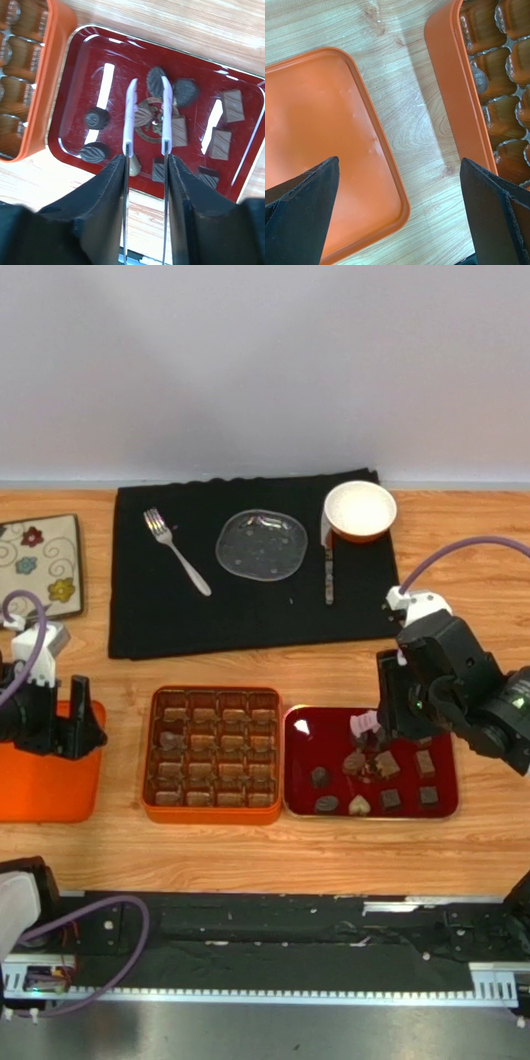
farther target (the surface at (43, 151), the red tray at (250, 144))	the surface at (43, 151)
the surface at (190, 53) distance from the chocolate at (220, 143)	10.3 centimeters
the chocolate at (220, 143) camera range	27.4 centimeters
estimated 3D distance, the red tray at (250, 144) to the surface at (109, 141)	16.6 centimeters
z offset the surface at (109, 141) from the surface at (190, 53)	5.0 centimeters
measured distance the surface at (222, 95) to the surface at (96, 213)	23.5 centimeters
the surface at (96, 213) range from camera	6.7 centimeters
depth at the surface at (222, 95)	26.7 centimeters
